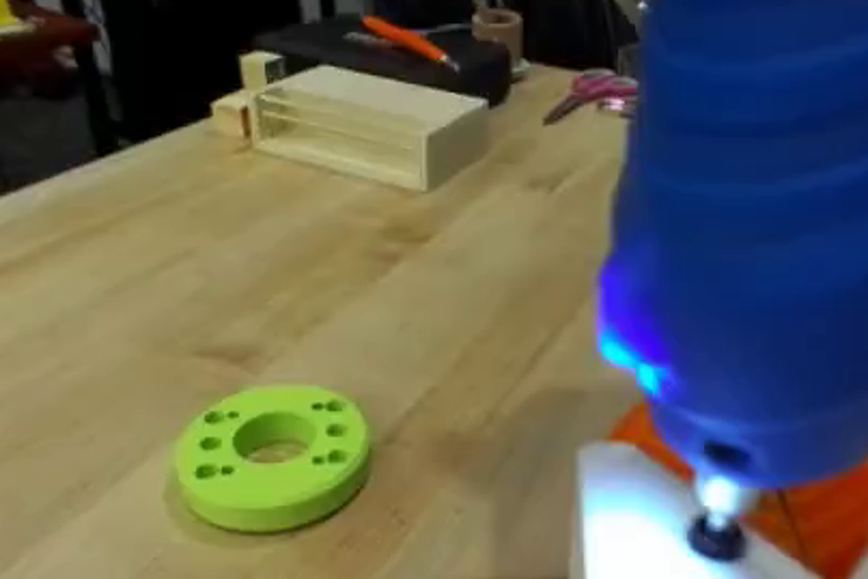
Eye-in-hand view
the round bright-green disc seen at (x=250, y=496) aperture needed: 8.6 centimeters.
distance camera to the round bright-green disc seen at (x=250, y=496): 34.4 centimeters.
